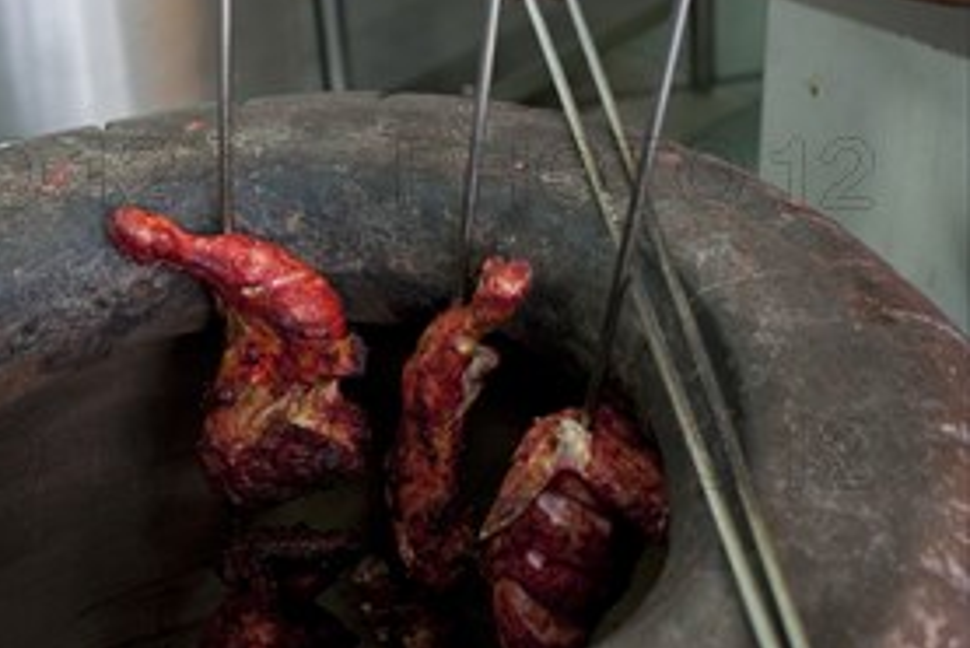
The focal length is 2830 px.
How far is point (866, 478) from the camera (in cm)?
123.3
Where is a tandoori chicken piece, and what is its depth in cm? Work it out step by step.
Location: (442, 425)
Opposite edges: (414, 579), (488, 260)
Size in the image = sqrt((488 - 414)^2 + (579 - 260)^2) = 327 px
Real size ≈ 16.4 cm
Distance = focal length * real size / size in the image = 2830 * 16.4 / 327 = 141.9 cm
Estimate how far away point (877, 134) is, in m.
2.149
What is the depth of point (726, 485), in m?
1.252
